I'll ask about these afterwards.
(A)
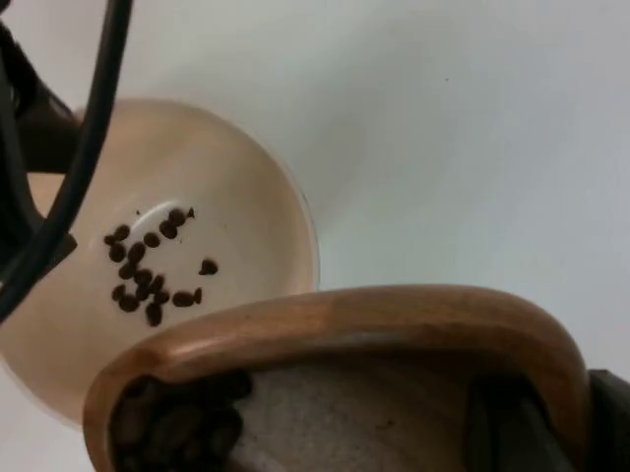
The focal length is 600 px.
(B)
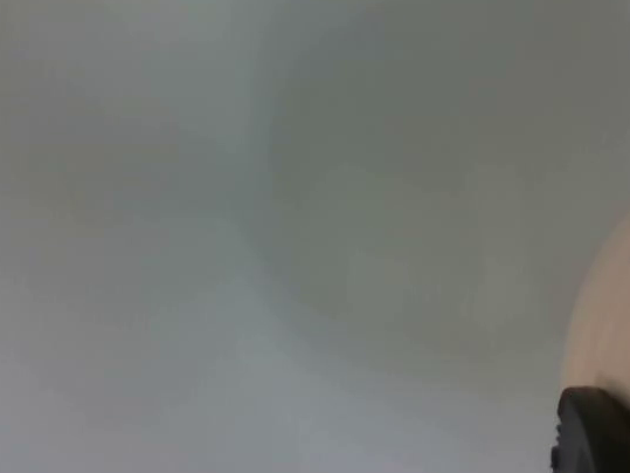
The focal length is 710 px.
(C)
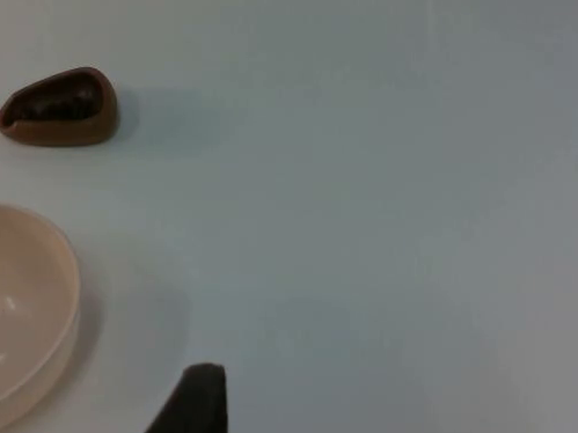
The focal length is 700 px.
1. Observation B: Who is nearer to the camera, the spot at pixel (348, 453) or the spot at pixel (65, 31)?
the spot at pixel (65, 31)
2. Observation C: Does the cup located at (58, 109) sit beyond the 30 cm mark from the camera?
yes
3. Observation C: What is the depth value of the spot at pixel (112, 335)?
44.3 cm
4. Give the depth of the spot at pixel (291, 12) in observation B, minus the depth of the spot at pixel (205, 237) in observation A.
-13.6 cm
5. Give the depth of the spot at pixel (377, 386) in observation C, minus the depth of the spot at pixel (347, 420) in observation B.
20.1 cm
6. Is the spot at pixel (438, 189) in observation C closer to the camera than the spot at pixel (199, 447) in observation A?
no
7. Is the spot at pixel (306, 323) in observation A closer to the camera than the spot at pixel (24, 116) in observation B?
yes
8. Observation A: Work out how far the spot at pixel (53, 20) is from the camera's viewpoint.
37.2 cm
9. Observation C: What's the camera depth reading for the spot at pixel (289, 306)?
45.8 cm
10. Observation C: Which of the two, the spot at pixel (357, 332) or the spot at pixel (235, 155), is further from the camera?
the spot at pixel (235, 155)
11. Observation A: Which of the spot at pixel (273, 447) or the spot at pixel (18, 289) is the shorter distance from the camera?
the spot at pixel (273, 447)
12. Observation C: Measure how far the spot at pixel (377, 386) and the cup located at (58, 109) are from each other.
33.2 cm
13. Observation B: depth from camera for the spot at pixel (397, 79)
20.9 cm
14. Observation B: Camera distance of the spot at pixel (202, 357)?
20.5 cm
